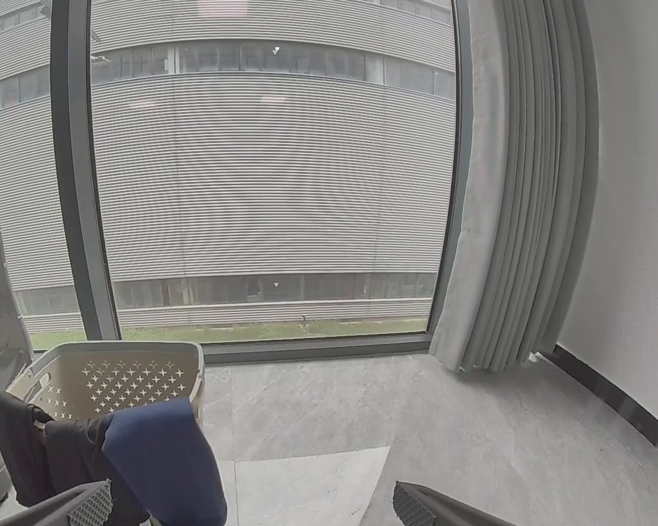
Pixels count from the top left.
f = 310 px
From the viewpoint of this photo, pixel <253, 379> is 105.3 cm away.
The Euclidean distance from pixel <171, 93> to pixel <253, 379> measures 107.1 cm.
Of pixel <288, 481> and pixel <486, 133>, the one nearer the lens is pixel <288, 481>.
Pixel <405, 203> lies at a distance from pixel <486, 133> of about 41.4 cm.
